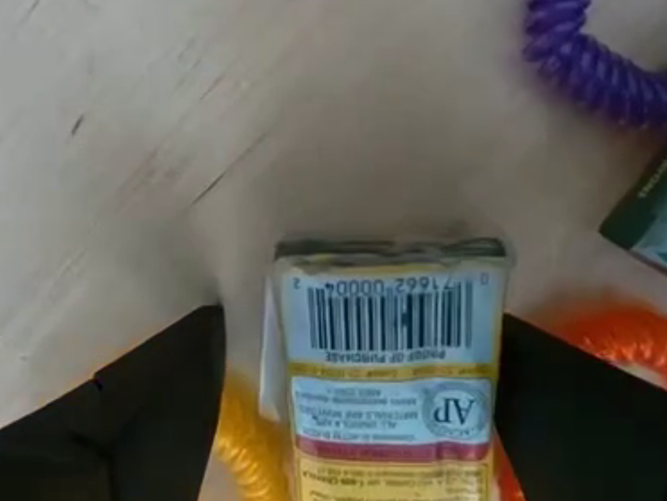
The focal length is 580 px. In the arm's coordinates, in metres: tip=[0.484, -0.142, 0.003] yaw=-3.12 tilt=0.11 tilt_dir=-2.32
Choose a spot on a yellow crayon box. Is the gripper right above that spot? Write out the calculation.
Yellow crayon box: at (388, 388)
Spot straight below the gripper: (347, 333)
Gap right in the picture ≈ 0.002 m
Gap up in the picture ≈ 0.002 m
Picture right, in the arm's axes = (cos(yaw), sin(yaw)) = (cos(-3.12), sin(-3.12)) = (-1.000, -0.022)
Picture up, in the arm's axes = (-sin(yaw), cos(yaw)) = (0.022, -1.000)
Move = gap right × picture right + gap up × picture up = 0.002 × (-1.000, -0.022) + 0.002 × (0.022, -1.000) = (-0.002, -0.002) m
Goal = tip + move = (0.484, -0.142) + (-0.002, -0.002) = (0.482, -0.144) m
Distance to move = √((-0.002)² + (-0.002)²) = 0.003 m
Lined up (within 0.02 m)? 0.003 < 0.02, so yes
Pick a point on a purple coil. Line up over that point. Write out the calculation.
Purple coil: at (648, 11)
Spot straight below the gripper: (347, 333)
Gap right in the picture ≈ 0.038 m
Gap up in the picture ≈ 0.055 m
Picture right, in the arm's axes = (cos(yaw), sin(yaw)) = (cos(-3.12), sin(-3.12)) = (-1.000, -0.022)
Picture up, in the arm's axes = (-sin(yaw), cos(yaw)) = (0.022, -1.000)
Move = gap right × picture right + gap up × picture up = 0.038 × (-1.000, -0.022) + 0.055 × (0.022, -1.000) = (-0.037, -0.056) m
Goal = tip + move = (0.484, -0.142) + (-0.037, -0.056) = (0.447, -0.198) m
Distance to move = √((-0.037)² + (-0.056)²) = 0.067 m
Lined up before moving (within 0.02 m)? 0.067 ≥ 0.02, so no
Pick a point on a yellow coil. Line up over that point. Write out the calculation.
Yellow coil: at (244, 478)
Spot straight below the gripper: (347, 333)
Gap right in the picture ≈ -0.020 m
Gap up in the picture ≈ -0.024 m
Picture right, in the arm's axes = (cos(yaw), sin(yaw)) = (cos(-3.12), sin(-3.12)) = (-1.000, -0.022)
Picture up, in the arm's axes = (-sin(yaw), cos(yaw)) = (0.022, -1.000)
Move = gap right × picture right + gap up × picture up = -0.020 × (-1.000, -0.022) + (-0.024) × (0.022, -1.000) = (0.019, 0.024) m
Goal = tip + move = (0.484, -0.142) + (0.019, 0.024) = (0.503, -0.118) m
Distance to move = √(0.019² + 0.024²) = 0.031 m
Lined up before moving (within 0.02 m)? 0.031 ≥ 0.02, so no
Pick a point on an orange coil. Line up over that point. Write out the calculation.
Orange coil: at (666, 354)
Spot straight below the gripper: (347, 333)
Gap right in the picture ≈ 0.049 m
Gap up in the picture ≈ 0.003 m
Picture right, in the arm's axes = (cos(yaw), sin(yaw)) = (cos(-3.12), sin(-3.12)) = (-1.000, -0.022)
Picture up, in the arm's axes = (-sin(yaw), cos(yaw)) = (0.022, -1.000)
Move = gap right × picture right + gap up × picture up = 0.049 × (-1.000, -0.022) + 0.003 × (0.022, -1.000) = (-0.049, -0.004) m
Goal = tip + move = (0.484, -0.142) + (-0.049, -0.004) = (0.435, -0.146) m
Distance to move = √((-0.049)² + (-0.004)²) = 0.049 m
Lined up before moving (within 0.02 m)? 0.049 ≥ 0.02, so no
